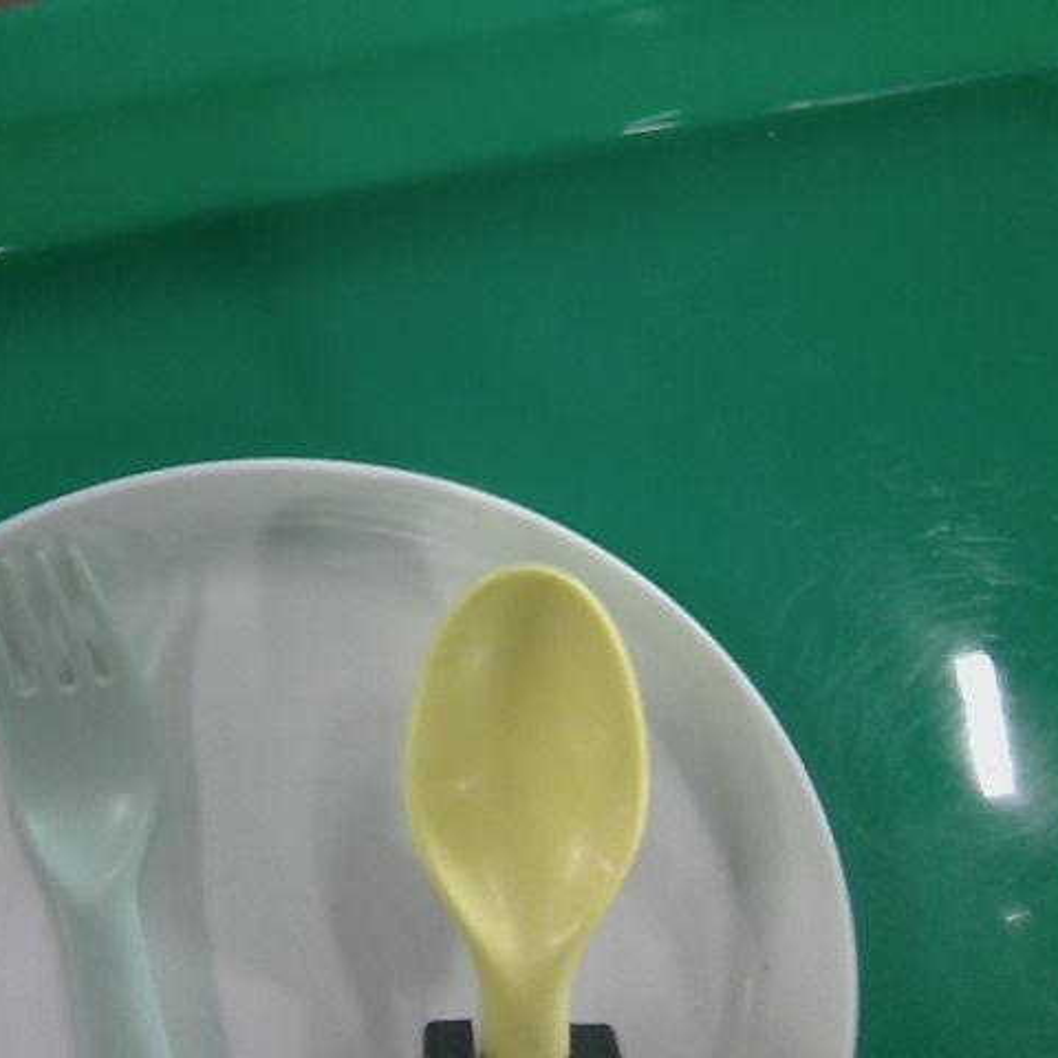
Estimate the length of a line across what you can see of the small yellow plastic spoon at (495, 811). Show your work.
Real span ≈ 3.6 cm
Endpoints: (408, 811), (644, 811)
Span in the image = 644 − 408 = 236 px
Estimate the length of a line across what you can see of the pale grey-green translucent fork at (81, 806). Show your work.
Real span ≈ 2.5 cm
Endpoints: (16, 819), (161, 791)
Span in the image = √((161 − 16)² + (819 − 791)²) = 148 px
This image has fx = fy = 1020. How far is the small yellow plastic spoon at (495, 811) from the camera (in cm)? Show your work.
Depth = focal length × real span / span in the image = 1020 × 3.6 / 236 = 15.6 cm
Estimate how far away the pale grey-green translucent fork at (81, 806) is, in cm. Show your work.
Depth = focal length × real span / span in the image = 1020 × 2.5 / 148 = 17.2 cm
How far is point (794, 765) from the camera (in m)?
0.169
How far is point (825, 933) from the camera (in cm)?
17.4
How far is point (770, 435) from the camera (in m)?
0.181
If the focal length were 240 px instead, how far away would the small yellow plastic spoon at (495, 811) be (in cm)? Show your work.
Depth = focal length × real span / span in the image = 240 × 3.6 / 236 = 3.7 cm
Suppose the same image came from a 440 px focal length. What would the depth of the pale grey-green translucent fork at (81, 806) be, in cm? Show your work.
Depth = focal length × real span / span in the image = 440 × 2.5 / 148 = 7.4 cm
